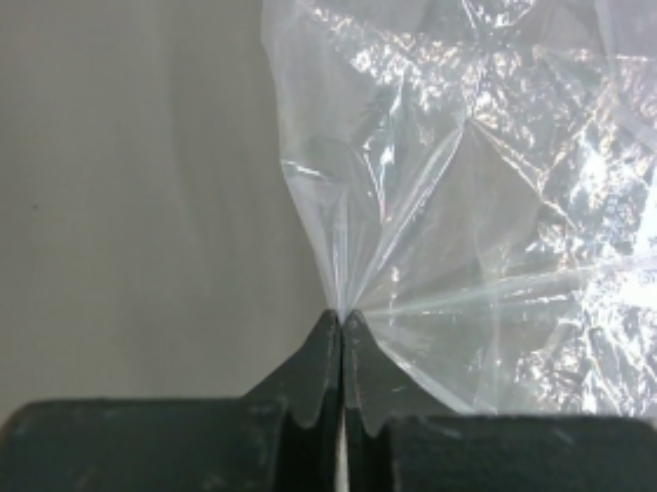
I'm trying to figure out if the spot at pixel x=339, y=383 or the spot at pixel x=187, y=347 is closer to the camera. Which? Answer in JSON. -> {"answer": "spot at pixel x=339, y=383"}
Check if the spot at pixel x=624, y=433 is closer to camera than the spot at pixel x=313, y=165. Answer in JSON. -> {"answer": true}
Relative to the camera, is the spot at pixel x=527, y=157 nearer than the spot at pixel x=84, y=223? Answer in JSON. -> {"answer": false}
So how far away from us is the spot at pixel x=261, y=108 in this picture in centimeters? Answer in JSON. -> {"answer_cm": 19.3}
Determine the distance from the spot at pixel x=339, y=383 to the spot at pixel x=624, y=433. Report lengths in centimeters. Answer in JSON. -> {"answer_cm": 6.4}
